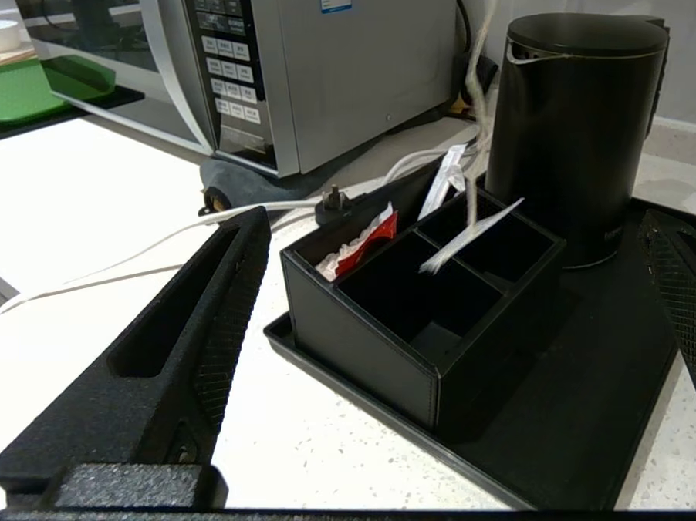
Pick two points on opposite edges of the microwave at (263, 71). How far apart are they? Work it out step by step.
Actual span: about 59.8 cm
Edge pixels: (45, 71), (451, 71)
Apparent span = 451 - 45 = 406 px
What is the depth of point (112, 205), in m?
0.524
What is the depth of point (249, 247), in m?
0.118
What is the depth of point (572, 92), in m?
0.355
